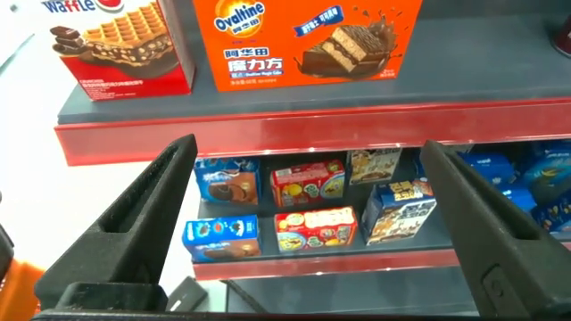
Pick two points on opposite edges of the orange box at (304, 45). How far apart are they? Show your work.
Actual span: about 17.1 cm
Endpoints: (205, 45), (407, 45)
Span in the image = 407 - 205 = 202 px
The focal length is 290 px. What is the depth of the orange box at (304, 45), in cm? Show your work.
Distance from the camera = focal length * actual span / span in the image = 290 * 17.1 / 202 = 24.5 cm
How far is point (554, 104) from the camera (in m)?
0.26
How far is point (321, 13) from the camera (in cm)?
22.5
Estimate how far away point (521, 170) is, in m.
0.58
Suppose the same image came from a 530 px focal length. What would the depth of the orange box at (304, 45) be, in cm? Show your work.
Distance from the camera = focal length * actual span / span in the image = 530 * 17.1 / 202 = 44.9 cm
